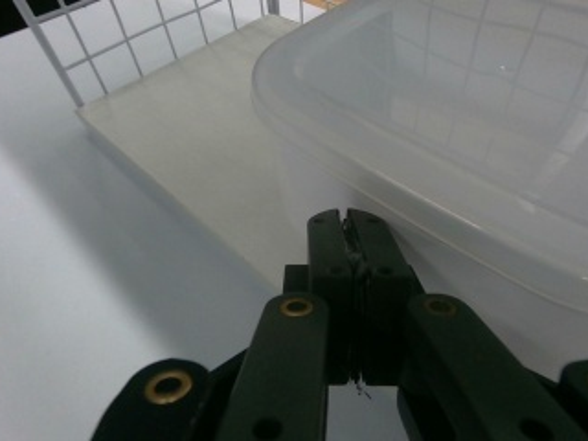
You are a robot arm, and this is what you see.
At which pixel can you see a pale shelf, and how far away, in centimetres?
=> 188,138, 20.5 cm
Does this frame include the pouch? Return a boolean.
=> false
